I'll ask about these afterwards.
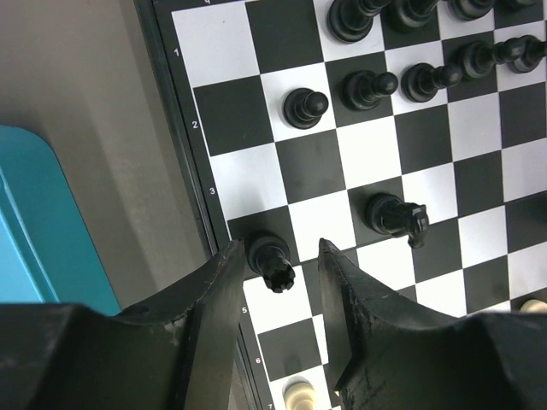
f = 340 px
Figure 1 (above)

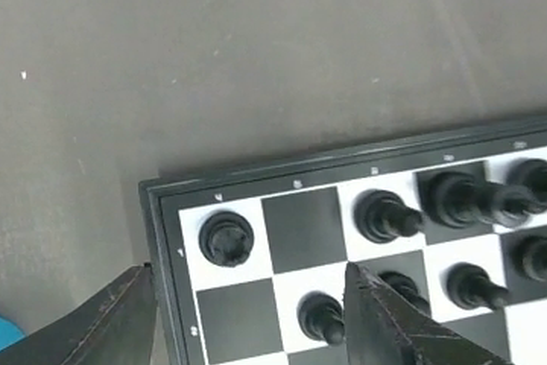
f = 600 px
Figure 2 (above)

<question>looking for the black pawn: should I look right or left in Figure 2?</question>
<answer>Right.</answer>
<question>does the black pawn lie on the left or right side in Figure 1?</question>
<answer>Right.</answer>
